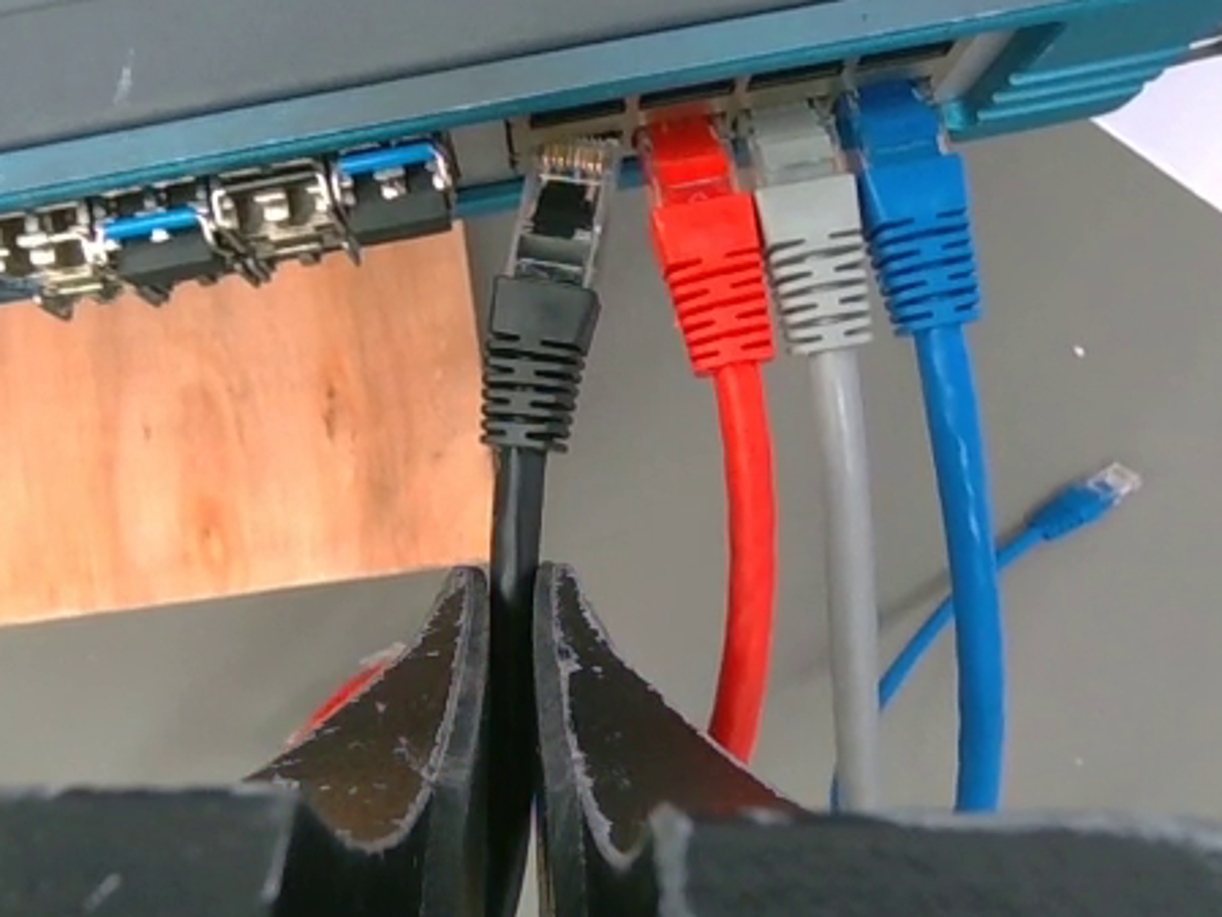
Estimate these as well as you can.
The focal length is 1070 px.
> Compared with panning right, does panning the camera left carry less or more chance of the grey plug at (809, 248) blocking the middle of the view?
less
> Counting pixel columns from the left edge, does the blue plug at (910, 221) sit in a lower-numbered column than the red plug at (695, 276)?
no
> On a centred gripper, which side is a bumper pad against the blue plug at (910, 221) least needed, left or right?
left
